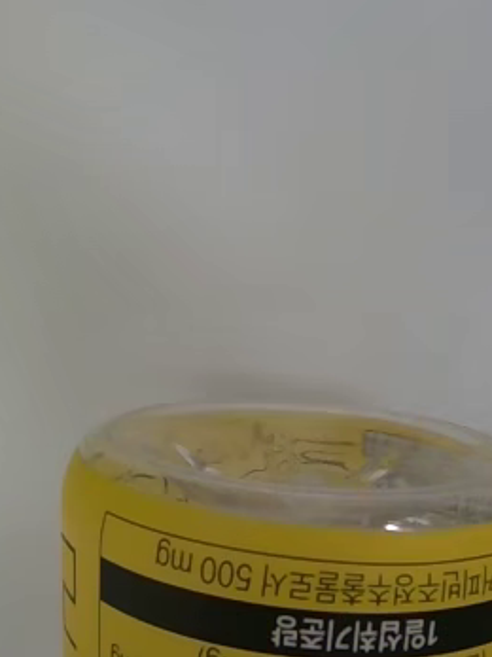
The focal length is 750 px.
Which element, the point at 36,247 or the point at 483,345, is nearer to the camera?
the point at 483,345

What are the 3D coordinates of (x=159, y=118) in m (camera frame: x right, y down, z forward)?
(-0.020, -0.049, 0.187)

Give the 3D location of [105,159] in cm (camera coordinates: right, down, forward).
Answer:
(-3.4, -4.0, 18.8)

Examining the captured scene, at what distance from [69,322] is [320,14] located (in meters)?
0.093

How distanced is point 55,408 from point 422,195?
10.1 centimetres

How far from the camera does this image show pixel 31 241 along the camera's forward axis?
190 mm

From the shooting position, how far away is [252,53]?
0.184 metres

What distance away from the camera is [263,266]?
0.179m

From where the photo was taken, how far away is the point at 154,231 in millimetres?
184

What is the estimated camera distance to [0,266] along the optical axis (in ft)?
0.628

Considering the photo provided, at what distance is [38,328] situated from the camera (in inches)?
7.40

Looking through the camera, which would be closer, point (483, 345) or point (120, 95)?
point (483, 345)

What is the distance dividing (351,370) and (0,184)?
0.097 meters

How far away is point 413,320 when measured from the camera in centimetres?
17.1

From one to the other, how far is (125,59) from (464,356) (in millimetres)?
107

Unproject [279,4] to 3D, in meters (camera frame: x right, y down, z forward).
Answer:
(0.008, -0.074, 0.184)

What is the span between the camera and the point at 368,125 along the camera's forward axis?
0.177 m

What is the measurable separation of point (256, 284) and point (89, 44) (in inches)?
2.79

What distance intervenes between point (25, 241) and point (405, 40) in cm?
10.1

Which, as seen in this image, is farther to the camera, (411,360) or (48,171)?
(48,171)

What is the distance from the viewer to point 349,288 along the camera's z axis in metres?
0.174
